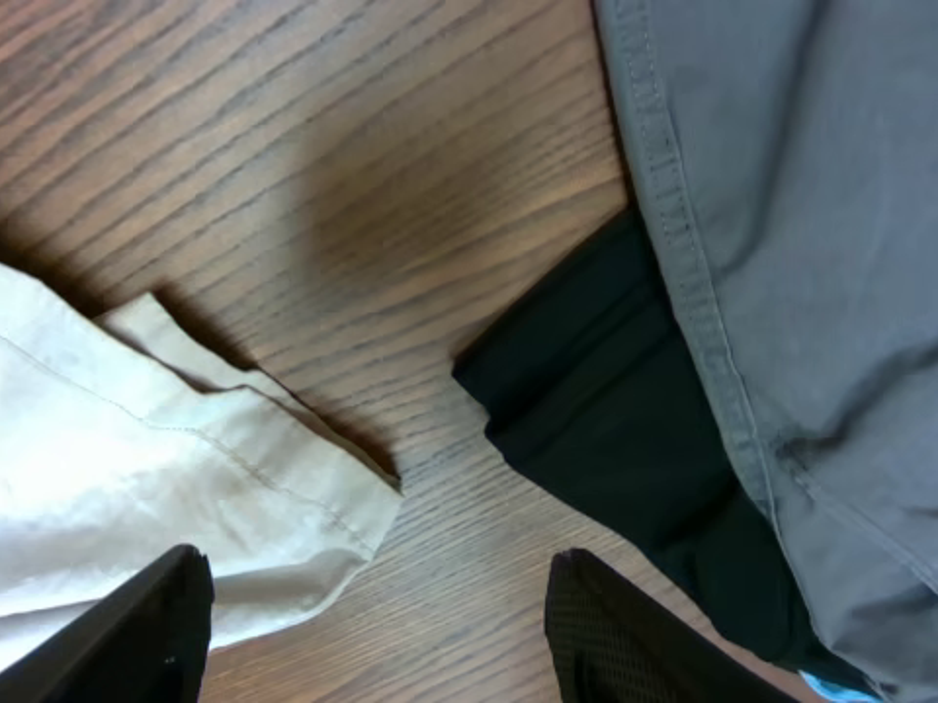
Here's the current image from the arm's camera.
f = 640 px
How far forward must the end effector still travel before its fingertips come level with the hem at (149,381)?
140 mm
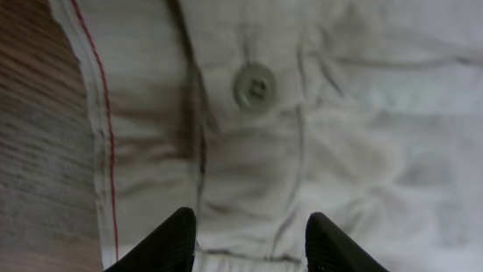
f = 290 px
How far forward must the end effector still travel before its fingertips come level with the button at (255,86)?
43 mm
